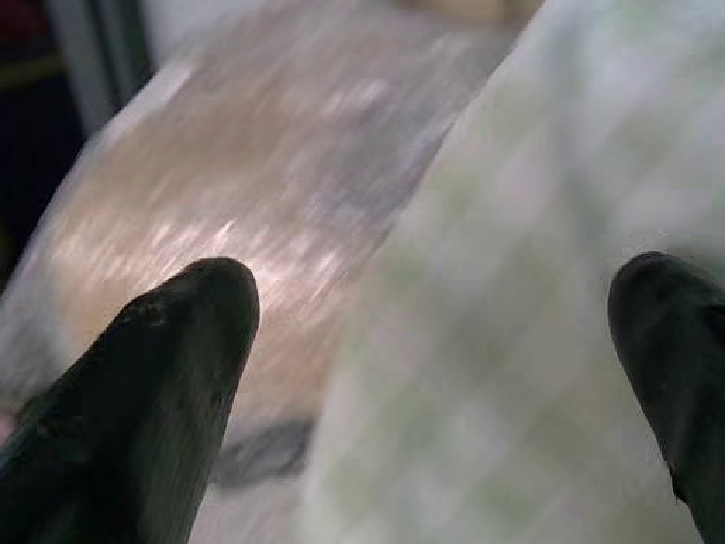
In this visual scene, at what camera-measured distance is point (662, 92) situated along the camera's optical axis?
11.0 centimetres

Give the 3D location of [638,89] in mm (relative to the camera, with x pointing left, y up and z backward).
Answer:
(-57, 37, -112)

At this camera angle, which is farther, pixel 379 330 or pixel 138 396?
pixel 379 330

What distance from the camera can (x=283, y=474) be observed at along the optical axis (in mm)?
167

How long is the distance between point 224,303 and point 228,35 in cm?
15.3

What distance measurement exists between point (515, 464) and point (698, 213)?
0.195 feet

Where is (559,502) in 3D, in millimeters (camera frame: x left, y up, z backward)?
(-37, -43, -106)

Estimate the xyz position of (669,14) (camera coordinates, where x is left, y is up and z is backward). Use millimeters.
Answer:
(-67, 56, -119)

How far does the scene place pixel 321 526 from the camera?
145 millimetres

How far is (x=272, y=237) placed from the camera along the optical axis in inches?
6.17

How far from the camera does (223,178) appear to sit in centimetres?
17.0

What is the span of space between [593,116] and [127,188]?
0.443 feet

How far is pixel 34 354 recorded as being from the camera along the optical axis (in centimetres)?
21.9

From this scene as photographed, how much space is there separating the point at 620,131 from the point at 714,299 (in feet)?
0.16

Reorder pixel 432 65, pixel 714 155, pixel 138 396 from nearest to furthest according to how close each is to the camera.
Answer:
pixel 138 396 < pixel 714 155 < pixel 432 65

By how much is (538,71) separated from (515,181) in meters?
0.03

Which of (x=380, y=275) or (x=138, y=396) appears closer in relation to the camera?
(x=138, y=396)

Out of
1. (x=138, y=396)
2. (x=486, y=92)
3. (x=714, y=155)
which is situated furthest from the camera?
(x=486, y=92)

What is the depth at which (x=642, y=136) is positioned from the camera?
10.9 cm

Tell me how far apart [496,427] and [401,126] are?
0.08 meters

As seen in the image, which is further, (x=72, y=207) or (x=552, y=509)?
(x=72, y=207)

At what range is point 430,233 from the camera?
0.13 metres

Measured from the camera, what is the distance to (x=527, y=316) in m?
0.12
